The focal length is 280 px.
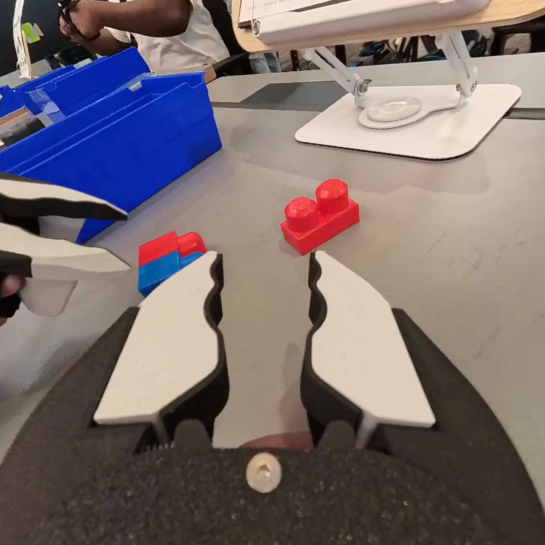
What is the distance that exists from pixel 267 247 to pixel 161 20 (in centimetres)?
111.0

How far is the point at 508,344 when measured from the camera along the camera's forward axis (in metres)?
0.159

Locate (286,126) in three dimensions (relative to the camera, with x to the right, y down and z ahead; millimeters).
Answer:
(22, -229, 449)

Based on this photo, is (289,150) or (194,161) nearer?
(289,150)

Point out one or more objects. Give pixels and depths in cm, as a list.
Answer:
- red two-stud plastic block (319,219): 24.4 cm

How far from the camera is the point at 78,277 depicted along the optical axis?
185mm

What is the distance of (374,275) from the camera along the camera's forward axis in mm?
215

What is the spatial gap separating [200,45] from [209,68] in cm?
47.4

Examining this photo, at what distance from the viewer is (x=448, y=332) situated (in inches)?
6.78

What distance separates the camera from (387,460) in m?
0.051

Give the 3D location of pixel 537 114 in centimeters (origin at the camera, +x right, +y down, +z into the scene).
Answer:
(26.6, -15.9, 29.3)

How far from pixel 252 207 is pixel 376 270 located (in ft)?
0.535

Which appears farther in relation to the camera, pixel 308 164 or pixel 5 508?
pixel 308 164

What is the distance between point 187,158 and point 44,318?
0.281 metres

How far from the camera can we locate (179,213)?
0.359 metres

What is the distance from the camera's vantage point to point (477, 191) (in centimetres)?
24.4

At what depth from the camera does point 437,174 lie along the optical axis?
0.273 m
